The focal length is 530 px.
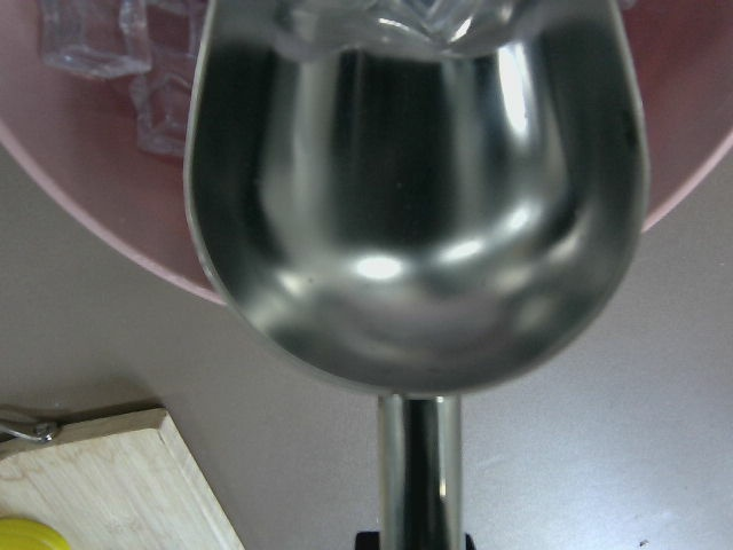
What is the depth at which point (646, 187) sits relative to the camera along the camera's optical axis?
0.389ft

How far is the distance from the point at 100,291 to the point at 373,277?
0.184 metres

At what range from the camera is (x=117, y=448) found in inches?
11.19

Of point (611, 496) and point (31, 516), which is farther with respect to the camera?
point (611, 496)

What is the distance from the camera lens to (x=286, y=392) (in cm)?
29.3

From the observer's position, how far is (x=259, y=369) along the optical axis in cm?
28.4

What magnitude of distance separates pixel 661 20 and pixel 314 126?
0.110 meters

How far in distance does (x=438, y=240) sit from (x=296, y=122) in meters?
0.046

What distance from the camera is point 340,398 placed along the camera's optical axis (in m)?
0.296

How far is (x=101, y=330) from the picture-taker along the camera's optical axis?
267 millimetres

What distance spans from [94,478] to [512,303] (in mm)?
275

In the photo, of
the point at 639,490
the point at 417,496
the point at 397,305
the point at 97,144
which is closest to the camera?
the point at 417,496

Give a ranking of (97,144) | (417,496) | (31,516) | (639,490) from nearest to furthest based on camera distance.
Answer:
1. (417,496)
2. (97,144)
3. (31,516)
4. (639,490)

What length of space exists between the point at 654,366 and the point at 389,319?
0.235m

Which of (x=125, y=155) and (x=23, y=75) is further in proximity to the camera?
(x=125, y=155)

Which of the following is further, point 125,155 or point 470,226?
point 125,155

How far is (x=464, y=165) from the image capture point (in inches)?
5.30

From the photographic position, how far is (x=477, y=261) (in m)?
0.128

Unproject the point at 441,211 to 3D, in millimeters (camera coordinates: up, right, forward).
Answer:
(15, 18, 132)

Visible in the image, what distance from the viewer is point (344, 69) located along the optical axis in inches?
5.51

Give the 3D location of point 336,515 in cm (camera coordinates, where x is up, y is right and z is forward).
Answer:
(-15.7, -2.1, 34.5)

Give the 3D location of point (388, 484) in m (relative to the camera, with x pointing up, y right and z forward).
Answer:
(-0.042, 0.004, 0.106)

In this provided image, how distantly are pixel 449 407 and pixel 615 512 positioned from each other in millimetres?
322
